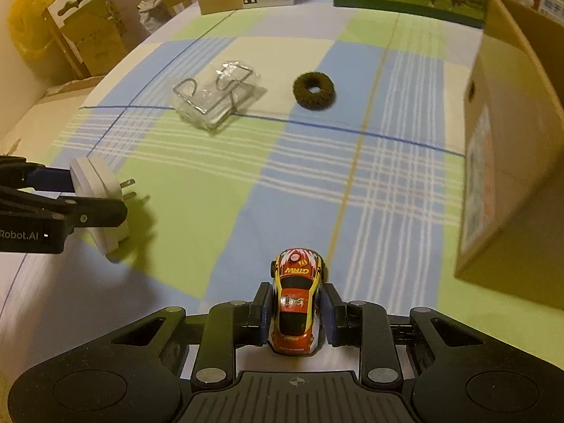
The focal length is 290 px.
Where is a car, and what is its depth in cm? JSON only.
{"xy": [298, 272], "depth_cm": 12.9}
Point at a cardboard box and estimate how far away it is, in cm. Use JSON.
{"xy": [535, 226], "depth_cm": 9.5}
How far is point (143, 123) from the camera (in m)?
0.27
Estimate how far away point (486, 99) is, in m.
0.16
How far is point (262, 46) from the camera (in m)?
0.33
